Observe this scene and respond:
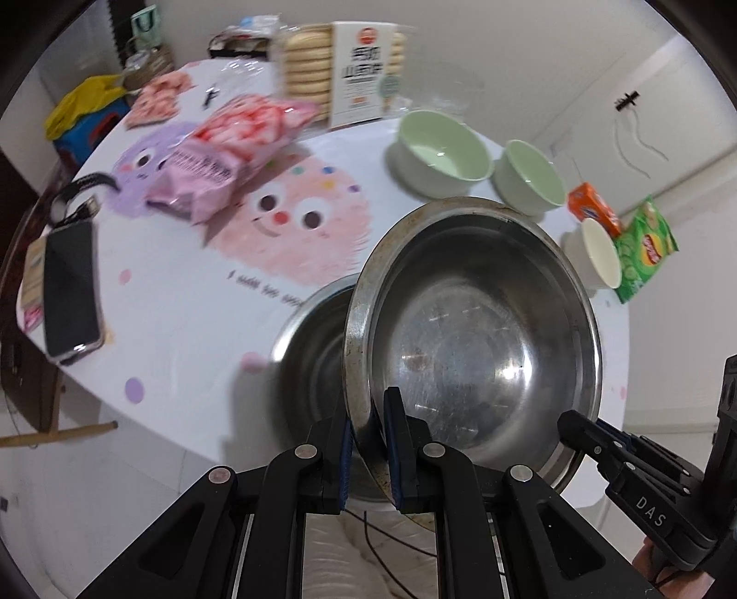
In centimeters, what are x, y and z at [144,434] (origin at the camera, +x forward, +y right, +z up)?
(18.5, -20.8, -10.1)

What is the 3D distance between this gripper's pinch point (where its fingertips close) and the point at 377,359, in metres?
0.025

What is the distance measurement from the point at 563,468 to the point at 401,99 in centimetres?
48.4

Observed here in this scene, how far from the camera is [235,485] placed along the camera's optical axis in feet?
0.212

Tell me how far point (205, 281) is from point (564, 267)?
0.960ft

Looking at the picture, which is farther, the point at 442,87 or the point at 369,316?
the point at 442,87

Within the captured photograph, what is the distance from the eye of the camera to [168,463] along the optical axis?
0.611ft

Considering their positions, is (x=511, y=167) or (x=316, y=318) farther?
(x=511, y=167)

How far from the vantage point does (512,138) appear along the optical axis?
0.806m

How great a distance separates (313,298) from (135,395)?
197mm

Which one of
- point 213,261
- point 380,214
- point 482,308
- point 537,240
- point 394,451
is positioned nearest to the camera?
point 394,451

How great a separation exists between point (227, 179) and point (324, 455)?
22.8 cm

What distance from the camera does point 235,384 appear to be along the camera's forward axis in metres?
0.220

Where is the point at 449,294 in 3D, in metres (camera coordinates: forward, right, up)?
(0.172, 0.049, 0.019)

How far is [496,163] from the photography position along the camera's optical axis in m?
0.329

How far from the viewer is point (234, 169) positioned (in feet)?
0.645

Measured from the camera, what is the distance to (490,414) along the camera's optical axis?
17.4 cm

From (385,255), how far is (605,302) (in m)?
0.483

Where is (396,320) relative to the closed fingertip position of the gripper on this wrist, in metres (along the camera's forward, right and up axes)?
(0.027, 0.015, 0.037)

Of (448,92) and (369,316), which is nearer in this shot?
(369,316)

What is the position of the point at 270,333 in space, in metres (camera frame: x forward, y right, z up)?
(0.236, -0.087, -0.008)

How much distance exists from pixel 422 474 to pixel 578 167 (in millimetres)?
2027

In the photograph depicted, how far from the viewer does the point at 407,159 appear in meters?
0.259

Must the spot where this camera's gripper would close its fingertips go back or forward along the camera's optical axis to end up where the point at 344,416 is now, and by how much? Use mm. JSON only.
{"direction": "back", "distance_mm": 35}

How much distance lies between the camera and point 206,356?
0.712 feet

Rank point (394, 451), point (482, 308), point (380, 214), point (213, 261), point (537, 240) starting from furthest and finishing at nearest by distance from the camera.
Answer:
point (380, 214), point (213, 261), point (482, 308), point (537, 240), point (394, 451)

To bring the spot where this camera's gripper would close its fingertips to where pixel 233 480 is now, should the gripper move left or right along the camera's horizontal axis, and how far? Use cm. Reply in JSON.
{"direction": "left", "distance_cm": 3.8}
